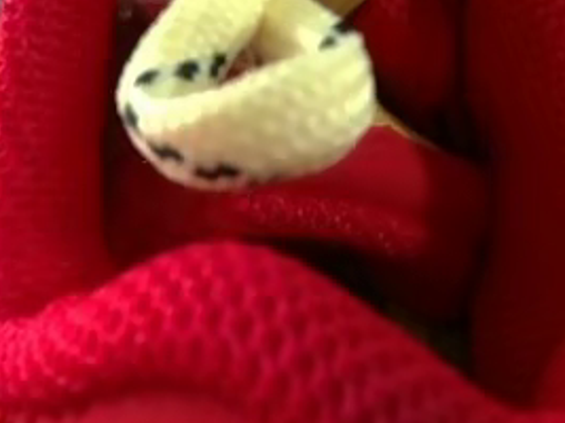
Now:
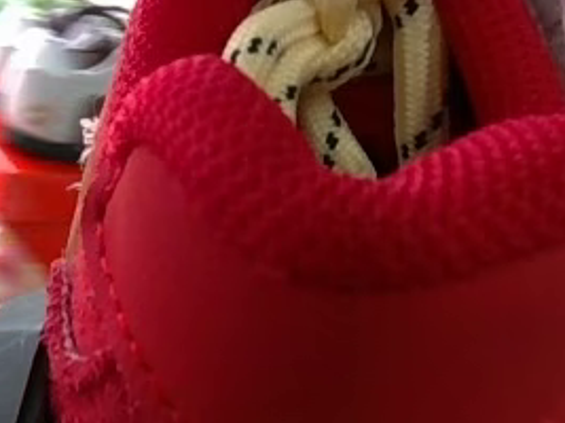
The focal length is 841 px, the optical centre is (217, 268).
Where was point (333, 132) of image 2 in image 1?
moved
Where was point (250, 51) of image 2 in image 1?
moved
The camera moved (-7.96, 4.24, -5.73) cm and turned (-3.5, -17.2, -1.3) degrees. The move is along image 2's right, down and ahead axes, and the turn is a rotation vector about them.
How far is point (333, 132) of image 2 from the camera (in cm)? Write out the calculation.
Same point in image 1: it moved, so can't triangulate
Depth by eye ≈ 7.2 cm
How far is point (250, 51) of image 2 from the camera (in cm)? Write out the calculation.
Same point in image 1: it moved, so can't triangulate
Depth by eye ≈ 6.8 cm
